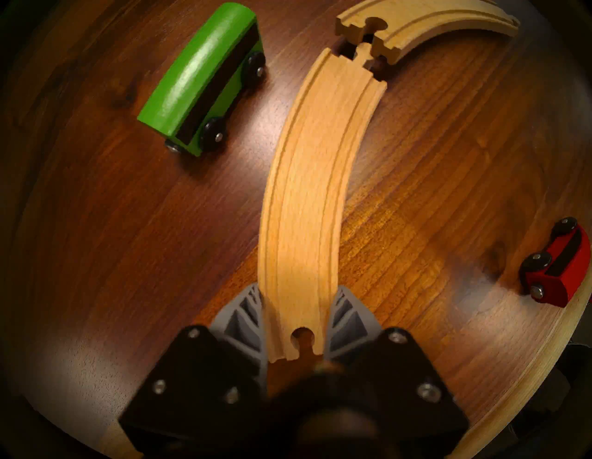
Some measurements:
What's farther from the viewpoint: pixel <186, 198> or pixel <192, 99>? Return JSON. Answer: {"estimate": "pixel <186, 198>"}
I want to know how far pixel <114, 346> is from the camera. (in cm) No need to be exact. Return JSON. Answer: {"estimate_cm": 13}
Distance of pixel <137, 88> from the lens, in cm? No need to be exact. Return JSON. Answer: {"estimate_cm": 12}
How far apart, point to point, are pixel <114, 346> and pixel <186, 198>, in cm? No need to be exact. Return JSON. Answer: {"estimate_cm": 11}
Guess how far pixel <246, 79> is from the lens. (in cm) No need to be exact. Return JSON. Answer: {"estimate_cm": 11}
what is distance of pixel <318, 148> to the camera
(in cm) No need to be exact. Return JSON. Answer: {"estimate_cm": 11}
